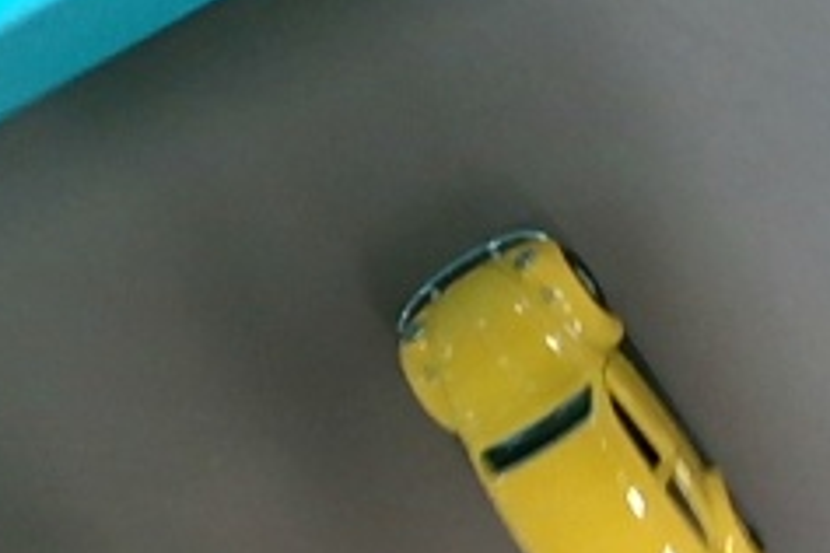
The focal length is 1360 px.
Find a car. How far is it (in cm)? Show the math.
Location: (520, 358)
Opposite edges: (502, 519), (671, 407)
Apparent size = sqrt((671 - 502)**2 + (519 - 407)**2) = 203 px
Real size ~ 4.6 cm
Depth = focal length * real size / apparent size = 1360 * 4.6 / 203 = 30.8 cm
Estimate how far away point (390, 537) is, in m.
0.34
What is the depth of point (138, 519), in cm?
34.8
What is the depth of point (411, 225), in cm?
32.6
